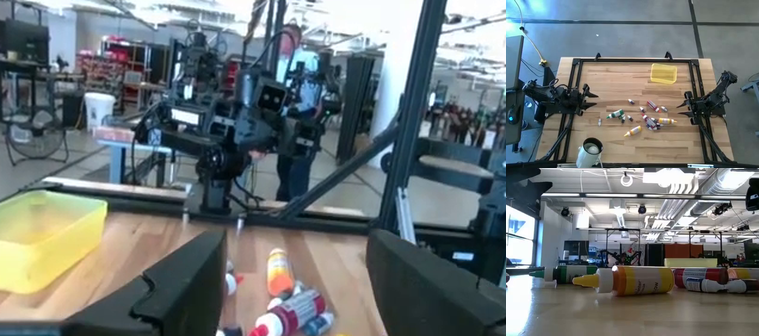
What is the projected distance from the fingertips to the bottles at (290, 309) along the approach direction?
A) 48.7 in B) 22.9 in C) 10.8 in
C
